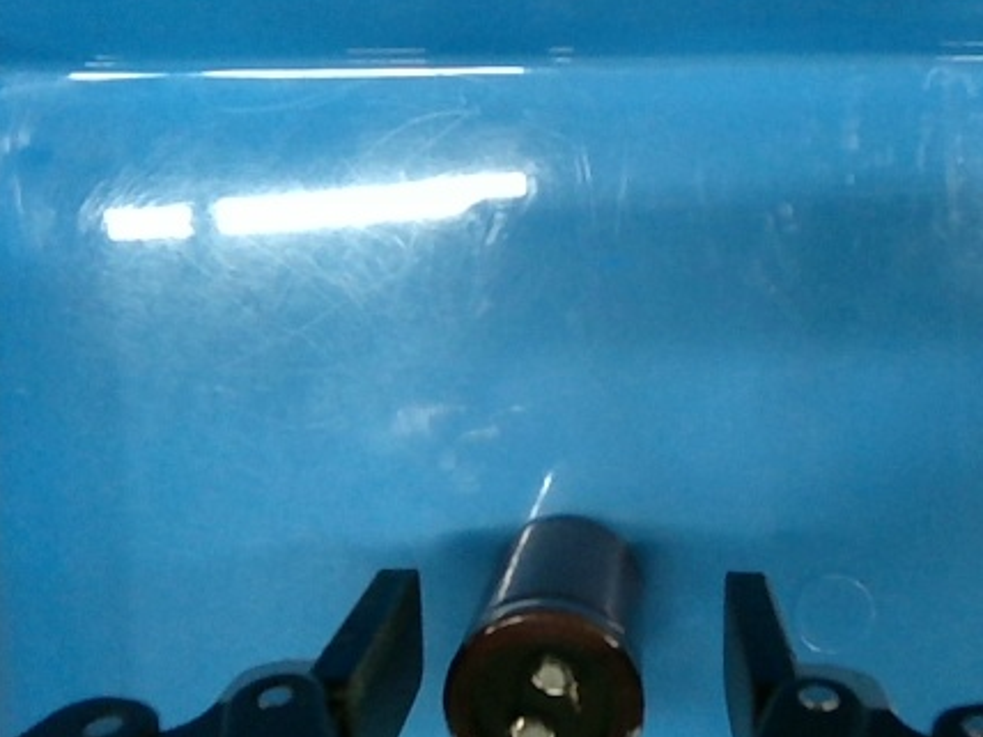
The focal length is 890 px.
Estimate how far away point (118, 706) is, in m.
0.110
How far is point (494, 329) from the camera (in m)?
0.173
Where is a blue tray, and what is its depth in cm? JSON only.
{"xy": [864, 235], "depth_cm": 17.0}
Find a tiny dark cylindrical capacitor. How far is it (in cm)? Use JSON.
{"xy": [543, 692], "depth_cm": 13.0}
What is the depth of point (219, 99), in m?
0.169
